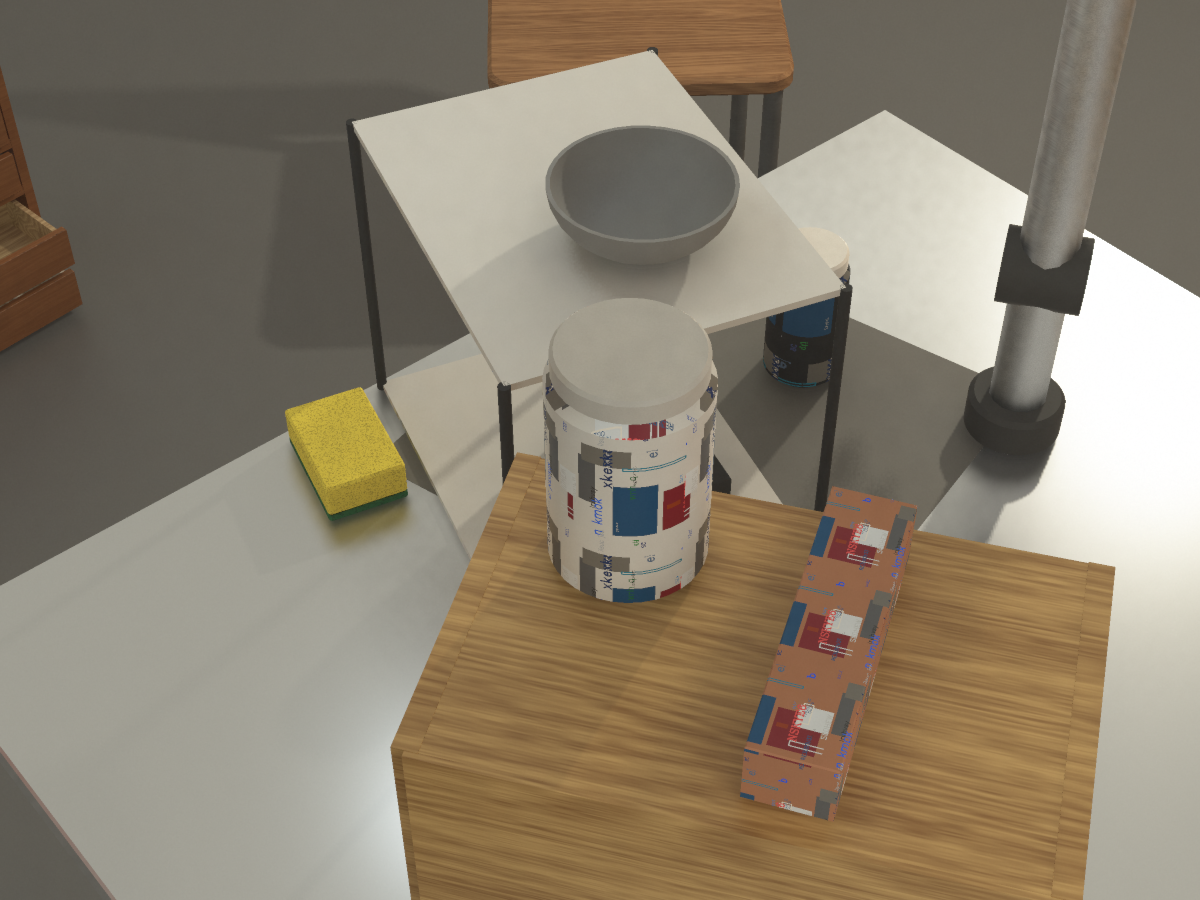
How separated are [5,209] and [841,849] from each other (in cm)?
240.5

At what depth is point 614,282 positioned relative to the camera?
3.921 ft

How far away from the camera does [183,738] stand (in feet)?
4.121

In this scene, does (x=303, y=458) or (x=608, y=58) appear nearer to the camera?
(x=303, y=458)

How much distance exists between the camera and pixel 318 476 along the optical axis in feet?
4.547

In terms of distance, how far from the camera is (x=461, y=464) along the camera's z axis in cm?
143.3

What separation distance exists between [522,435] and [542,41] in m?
1.369

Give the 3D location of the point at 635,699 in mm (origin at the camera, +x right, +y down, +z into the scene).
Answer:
(18, 124, 920)

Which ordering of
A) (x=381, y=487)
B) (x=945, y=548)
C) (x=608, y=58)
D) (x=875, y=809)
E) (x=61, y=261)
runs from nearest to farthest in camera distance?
(x=875, y=809) < (x=945, y=548) < (x=381, y=487) < (x=608, y=58) < (x=61, y=261)

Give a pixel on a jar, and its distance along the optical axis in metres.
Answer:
(629, 448), 0.877 metres

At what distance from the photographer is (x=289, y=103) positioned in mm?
3389

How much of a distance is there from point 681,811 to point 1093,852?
0.432 metres

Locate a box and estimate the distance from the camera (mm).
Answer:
(828, 655), 888 mm

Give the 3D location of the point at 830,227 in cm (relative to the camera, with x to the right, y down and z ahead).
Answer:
(20.6, -19.9, 165.2)

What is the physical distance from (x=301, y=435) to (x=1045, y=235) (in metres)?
0.571

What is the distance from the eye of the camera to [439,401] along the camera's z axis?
148.4 centimetres

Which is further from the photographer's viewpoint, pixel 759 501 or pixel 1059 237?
pixel 1059 237

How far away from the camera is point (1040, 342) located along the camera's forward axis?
1.380 m

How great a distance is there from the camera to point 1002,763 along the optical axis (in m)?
0.892
